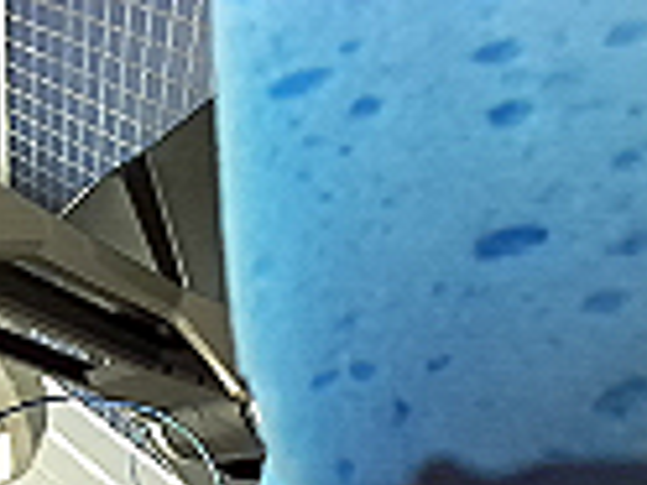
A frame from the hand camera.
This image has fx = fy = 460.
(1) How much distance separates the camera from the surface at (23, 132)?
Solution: 1.057 m.
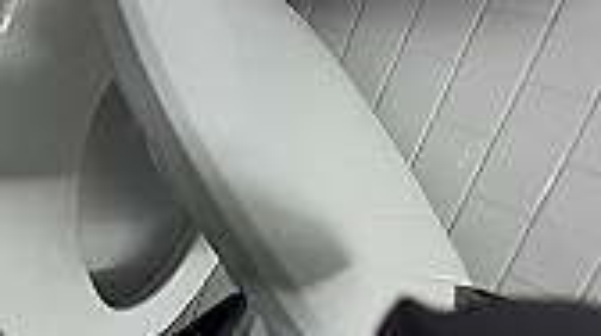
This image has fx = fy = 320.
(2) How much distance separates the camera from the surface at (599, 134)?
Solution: 0.336 m.
